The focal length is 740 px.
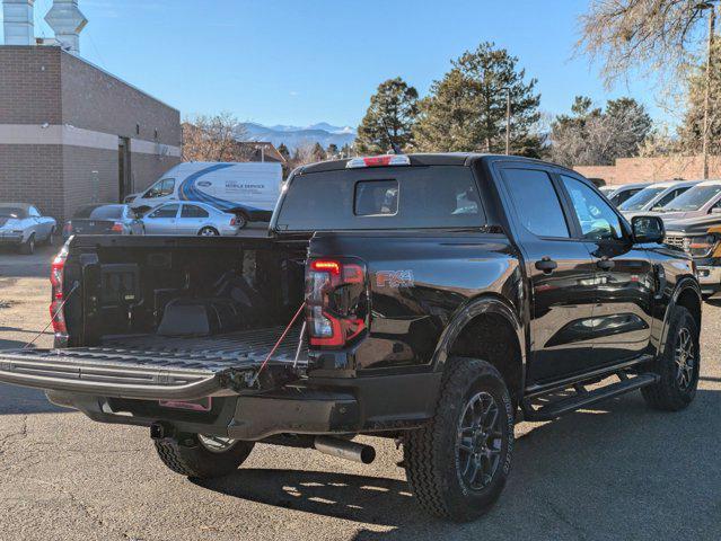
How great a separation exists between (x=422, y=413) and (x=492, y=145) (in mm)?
56977

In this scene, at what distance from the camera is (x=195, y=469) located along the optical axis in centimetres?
464

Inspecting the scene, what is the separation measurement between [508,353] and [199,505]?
205 centimetres

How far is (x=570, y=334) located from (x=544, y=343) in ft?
1.16

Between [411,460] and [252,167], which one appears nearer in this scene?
[411,460]

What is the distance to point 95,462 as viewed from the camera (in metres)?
5.04

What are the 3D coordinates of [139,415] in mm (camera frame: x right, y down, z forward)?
(-1150, 754, 3846)

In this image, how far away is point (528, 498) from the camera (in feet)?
14.5

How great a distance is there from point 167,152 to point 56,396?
44.3 m

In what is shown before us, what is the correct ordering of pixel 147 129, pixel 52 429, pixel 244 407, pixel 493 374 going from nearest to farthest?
pixel 244 407 → pixel 493 374 → pixel 52 429 → pixel 147 129

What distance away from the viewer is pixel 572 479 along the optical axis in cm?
475

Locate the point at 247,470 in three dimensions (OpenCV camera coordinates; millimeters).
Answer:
(-763, 1354, 5000)

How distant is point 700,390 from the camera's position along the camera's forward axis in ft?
23.4

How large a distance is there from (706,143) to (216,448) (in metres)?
28.5

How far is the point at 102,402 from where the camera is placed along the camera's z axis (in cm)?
388

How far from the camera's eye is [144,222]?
2564 centimetres

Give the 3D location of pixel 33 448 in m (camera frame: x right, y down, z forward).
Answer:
(-2.36, 1.28, 5.32)

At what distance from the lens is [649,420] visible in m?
6.13

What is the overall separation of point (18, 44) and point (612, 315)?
30.2 m

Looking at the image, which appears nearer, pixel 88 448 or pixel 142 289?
pixel 142 289

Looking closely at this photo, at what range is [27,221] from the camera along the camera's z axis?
74.9ft

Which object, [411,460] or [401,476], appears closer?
[411,460]

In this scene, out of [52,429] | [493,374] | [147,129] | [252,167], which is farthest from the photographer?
[147,129]
